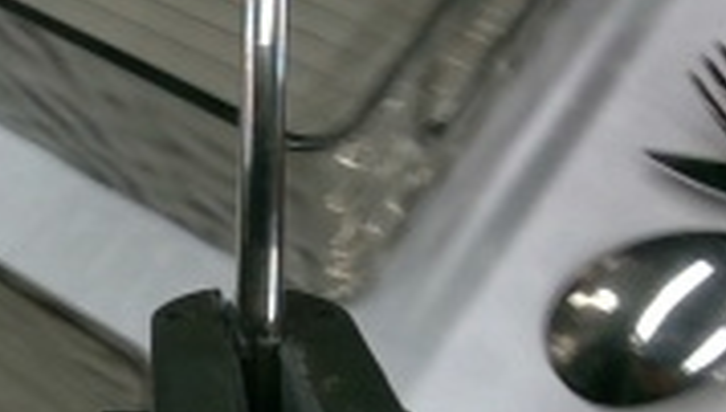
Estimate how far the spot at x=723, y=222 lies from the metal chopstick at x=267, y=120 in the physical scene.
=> 16.5 cm.
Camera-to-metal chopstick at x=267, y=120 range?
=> 10.3 cm.
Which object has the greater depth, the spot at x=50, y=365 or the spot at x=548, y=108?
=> The spot at x=548, y=108.
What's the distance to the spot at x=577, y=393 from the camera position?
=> 21.6 cm.
